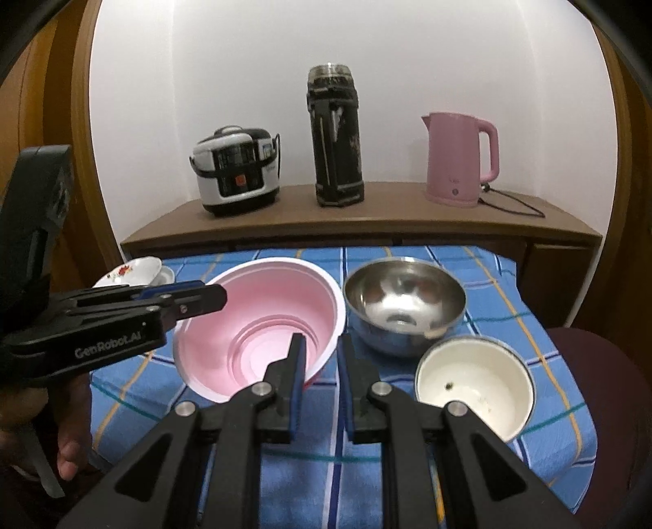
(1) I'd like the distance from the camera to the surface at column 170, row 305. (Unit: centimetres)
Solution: 11.9 centimetres
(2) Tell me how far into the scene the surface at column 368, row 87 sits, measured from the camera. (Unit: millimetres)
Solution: 609 millimetres
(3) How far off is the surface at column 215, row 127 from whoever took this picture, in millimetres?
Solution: 716 millimetres
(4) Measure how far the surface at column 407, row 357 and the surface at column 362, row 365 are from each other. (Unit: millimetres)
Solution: 153 millimetres
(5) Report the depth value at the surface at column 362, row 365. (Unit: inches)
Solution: 3.7 inches
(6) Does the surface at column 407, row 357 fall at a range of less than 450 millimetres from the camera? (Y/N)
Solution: Y
